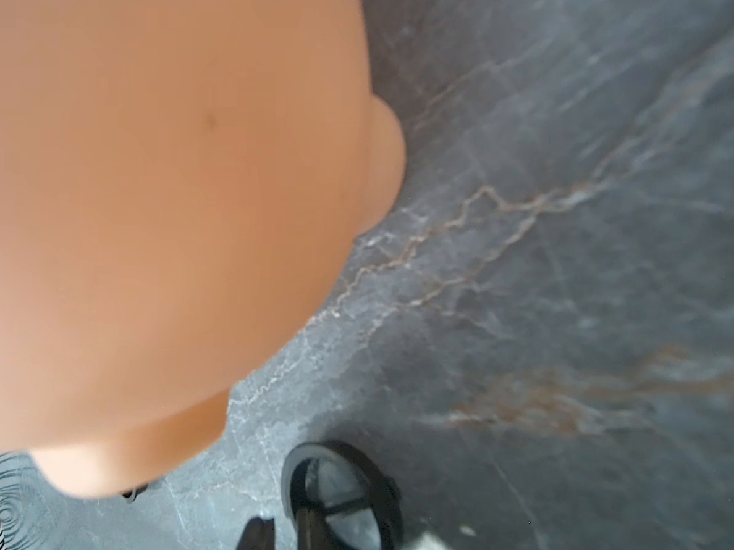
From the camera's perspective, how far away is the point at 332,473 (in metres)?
0.11

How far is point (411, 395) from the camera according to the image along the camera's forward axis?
3.68 inches

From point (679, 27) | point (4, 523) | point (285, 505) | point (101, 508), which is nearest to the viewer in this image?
point (679, 27)

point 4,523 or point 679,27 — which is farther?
point 4,523

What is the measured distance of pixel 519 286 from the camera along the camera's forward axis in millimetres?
79

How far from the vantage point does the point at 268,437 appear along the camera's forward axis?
0.401 ft

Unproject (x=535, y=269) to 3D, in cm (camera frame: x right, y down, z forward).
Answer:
(2.7, -0.1, 7.8)

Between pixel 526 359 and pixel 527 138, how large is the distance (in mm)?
35

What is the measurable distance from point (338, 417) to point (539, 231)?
0.201ft

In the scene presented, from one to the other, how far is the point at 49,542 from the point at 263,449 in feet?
1.16

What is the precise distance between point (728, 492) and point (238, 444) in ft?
0.38

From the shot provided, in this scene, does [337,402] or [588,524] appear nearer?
[588,524]

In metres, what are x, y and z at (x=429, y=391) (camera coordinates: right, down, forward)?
(0.012, 0.023, 0.091)

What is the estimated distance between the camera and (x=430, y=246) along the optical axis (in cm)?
8.8

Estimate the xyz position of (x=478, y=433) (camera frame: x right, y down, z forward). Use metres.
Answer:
(0.021, 0.029, 0.086)

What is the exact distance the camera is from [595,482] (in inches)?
2.98

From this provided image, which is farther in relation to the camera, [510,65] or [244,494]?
[244,494]

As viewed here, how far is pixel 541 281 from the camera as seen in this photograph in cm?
7.8

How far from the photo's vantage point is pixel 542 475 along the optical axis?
3.16 inches

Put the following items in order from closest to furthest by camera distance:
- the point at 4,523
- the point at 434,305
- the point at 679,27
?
the point at 679,27
the point at 434,305
the point at 4,523

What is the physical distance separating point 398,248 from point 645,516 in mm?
57

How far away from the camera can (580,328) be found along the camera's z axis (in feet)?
0.25
